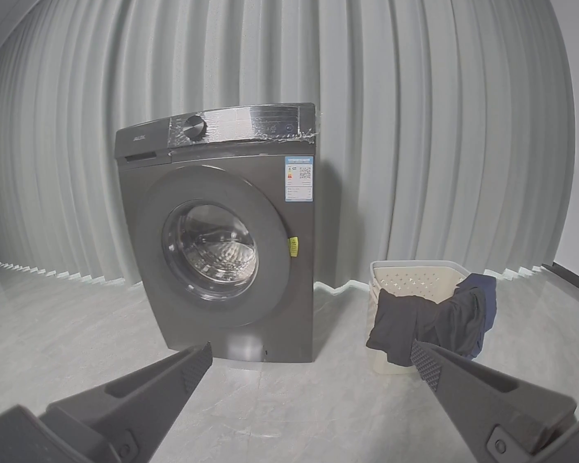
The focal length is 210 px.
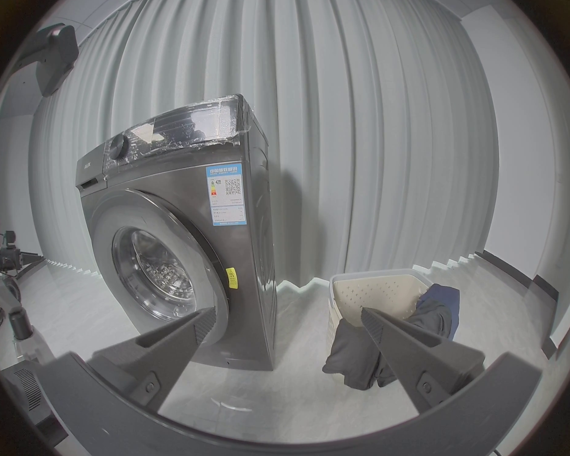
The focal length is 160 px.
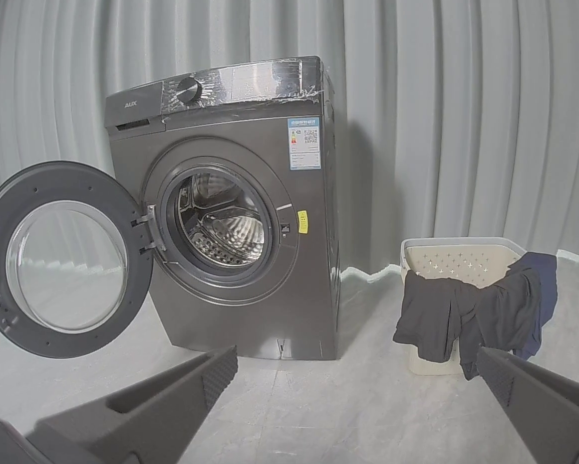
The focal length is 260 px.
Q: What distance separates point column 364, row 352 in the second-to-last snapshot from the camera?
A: 28.8 centimeters.
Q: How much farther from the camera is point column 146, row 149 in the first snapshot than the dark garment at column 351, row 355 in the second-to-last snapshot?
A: 20.3 centimeters.
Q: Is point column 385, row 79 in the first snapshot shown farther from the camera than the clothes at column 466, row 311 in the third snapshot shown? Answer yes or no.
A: Yes.
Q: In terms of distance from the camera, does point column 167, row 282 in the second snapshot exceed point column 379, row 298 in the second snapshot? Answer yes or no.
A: No.
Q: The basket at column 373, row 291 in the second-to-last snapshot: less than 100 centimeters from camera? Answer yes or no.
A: Yes.
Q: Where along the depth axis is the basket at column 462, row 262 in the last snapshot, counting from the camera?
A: 72.1 centimeters.
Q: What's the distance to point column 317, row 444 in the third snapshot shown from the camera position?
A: 54.2 centimeters.
